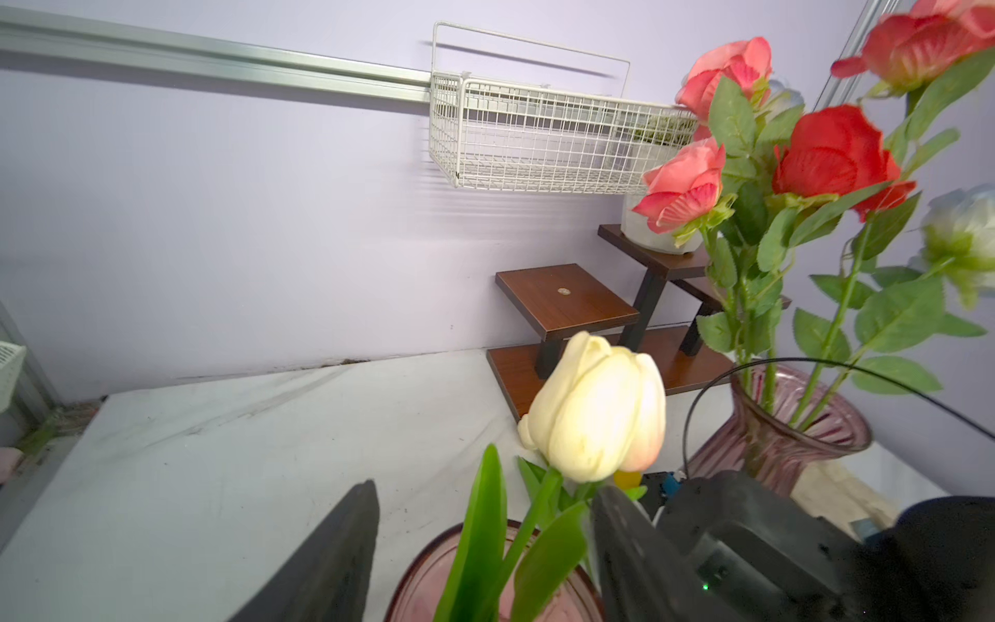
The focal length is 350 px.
Compute the distance along the gripper's forward axis from the finger tips to the stem seen at x=858, y=253. (Unit: cm) Number only.
20.1
what's the side-to-side gap from the fingers to the stem seen at x=858, y=253
(Unit: cm) Number only. Positive means right.
+29.2
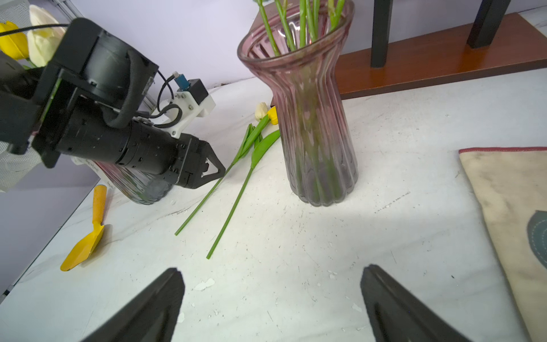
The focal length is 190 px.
Compute the distance along the gripper's forward axis from the finger tips to the stem seen at x=246, y=182. (Unit: cm) Number only.
25.1
what's the side-to-side gap from the fingers to the stem seen at x=246, y=182
(Unit: cm) Number only. Count right as positive.
-4.9
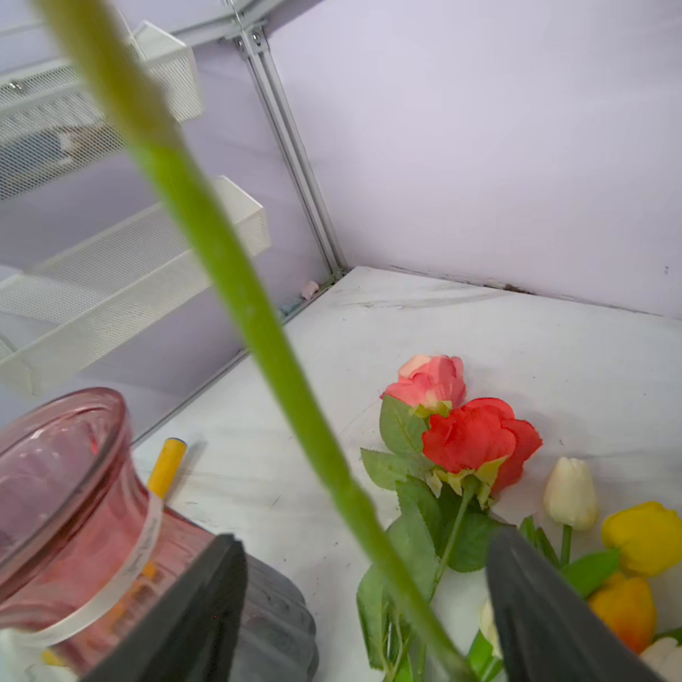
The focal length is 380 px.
what's the side-to-side gap from the fingers to the stem seen at x=128, y=95
(Unit: cm) Number only. Count right as positive.
-2.8
